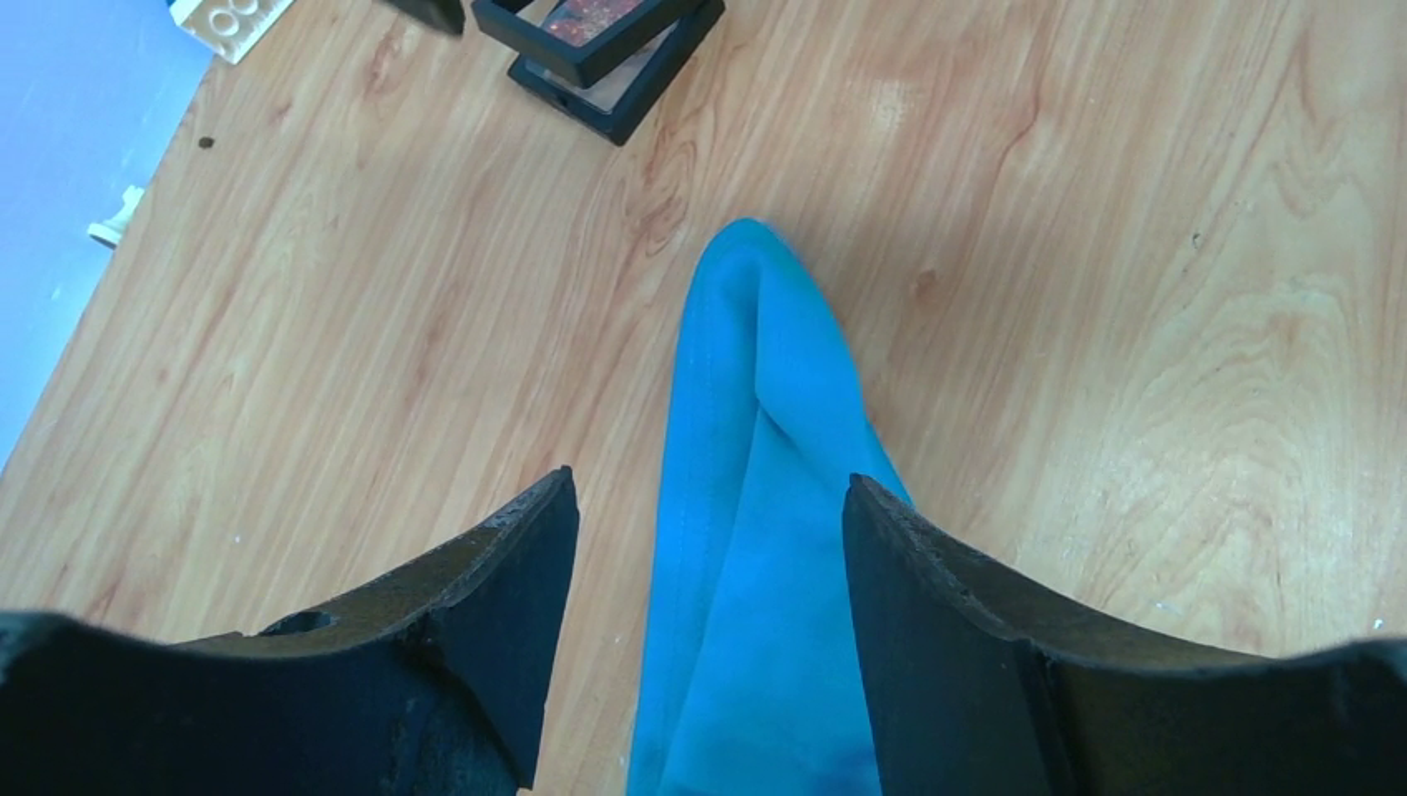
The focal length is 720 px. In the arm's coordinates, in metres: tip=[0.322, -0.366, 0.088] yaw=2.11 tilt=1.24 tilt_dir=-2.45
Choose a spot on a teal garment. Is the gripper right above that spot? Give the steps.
Teal garment: pixel (749, 720)
Where the gripper would land: (792, 525)
Error right in the image ≈ -0.014 m
Error up in the image ≈ -0.050 m
Image right, in the arm's axes = (cos(yaw), sin(yaw)) = (cos(2.11), sin(2.11)) = (-0.513, 0.858)
Image up, in the arm's axes = (-sin(yaw), cos(yaw)) = (-0.858, -0.513)
Move = error right × image right + error up × image up = -0.014 × (-0.513, 0.858) + (-0.050) × (-0.858, -0.513) = (0.050, 0.014) m
Goal = tip + move = (0.322, -0.366) + (0.050, 0.014) = (0.372, -0.352) m
Distance to move = √(0.050² + 0.014²) = 0.052 m
Lined up (within 0.02 m)? 0.052 ≥ 0.02, so no
